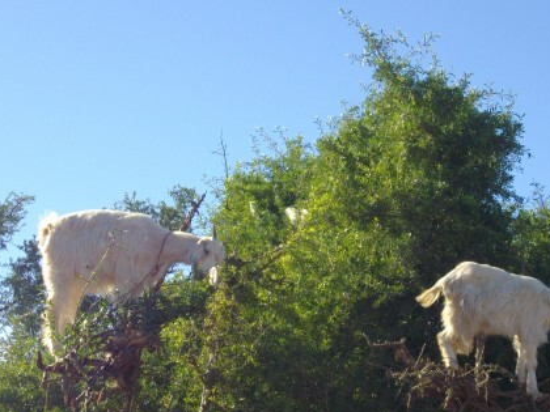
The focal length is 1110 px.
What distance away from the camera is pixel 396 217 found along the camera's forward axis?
12336 mm

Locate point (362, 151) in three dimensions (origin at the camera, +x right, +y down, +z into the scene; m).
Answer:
(1.07, -0.67, 13.61)

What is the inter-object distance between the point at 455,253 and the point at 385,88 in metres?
2.35

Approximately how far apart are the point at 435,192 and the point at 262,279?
7.65 feet

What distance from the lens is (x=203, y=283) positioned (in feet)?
35.5

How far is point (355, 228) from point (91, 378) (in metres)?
4.30

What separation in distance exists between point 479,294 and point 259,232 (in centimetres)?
479

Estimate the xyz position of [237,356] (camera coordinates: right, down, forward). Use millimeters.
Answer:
(-367, 1483, 10867)

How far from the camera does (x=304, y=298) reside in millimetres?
11560

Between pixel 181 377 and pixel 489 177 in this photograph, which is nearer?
pixel 181 377

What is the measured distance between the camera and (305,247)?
12.1 meters

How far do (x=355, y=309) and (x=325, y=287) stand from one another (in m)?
0.44

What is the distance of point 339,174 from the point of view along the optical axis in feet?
42.7

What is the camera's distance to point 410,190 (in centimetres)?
1226

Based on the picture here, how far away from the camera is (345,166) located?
43.7ft

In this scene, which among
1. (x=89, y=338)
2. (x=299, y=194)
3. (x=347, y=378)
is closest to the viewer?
(x=89, y=338)

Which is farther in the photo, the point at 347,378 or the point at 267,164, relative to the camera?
the point at 267,164

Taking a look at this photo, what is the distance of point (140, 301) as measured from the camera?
955 centimetres

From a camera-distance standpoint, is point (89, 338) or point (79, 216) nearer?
point (89, 338)

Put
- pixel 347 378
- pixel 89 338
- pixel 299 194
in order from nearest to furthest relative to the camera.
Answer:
pixel 89 338 < pixel 347 378 < pixel 299 194

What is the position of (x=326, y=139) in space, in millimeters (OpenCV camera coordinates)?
(640, -826, 13716)

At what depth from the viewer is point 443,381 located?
856 centimetres

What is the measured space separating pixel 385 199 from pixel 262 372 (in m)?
2.70
